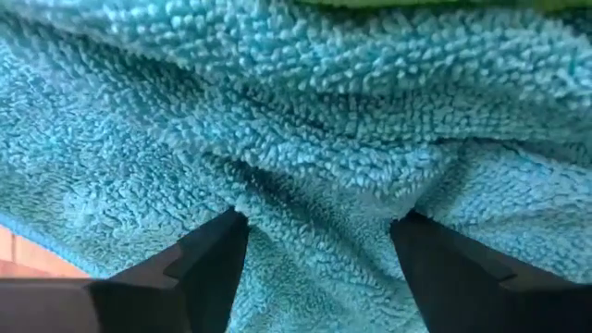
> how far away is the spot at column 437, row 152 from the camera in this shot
7.4 cm.
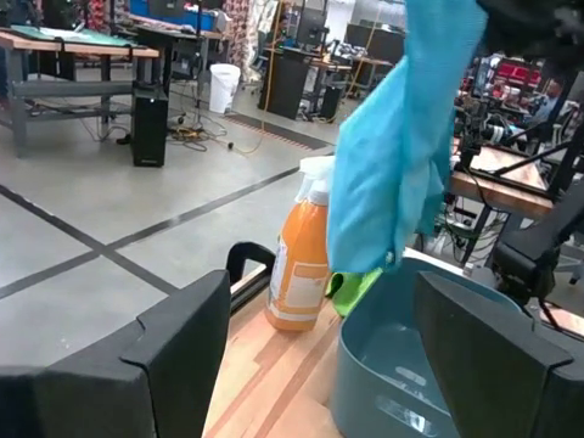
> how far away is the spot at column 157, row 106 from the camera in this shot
322.9 cm.
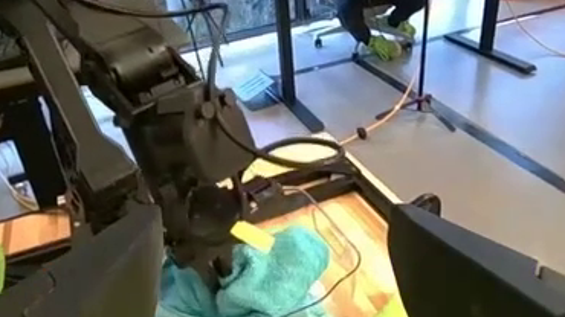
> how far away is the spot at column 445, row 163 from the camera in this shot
238.7 cm.
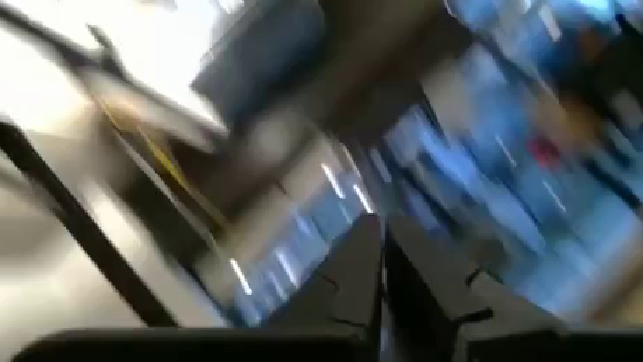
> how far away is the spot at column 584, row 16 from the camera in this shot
245.5 cm.
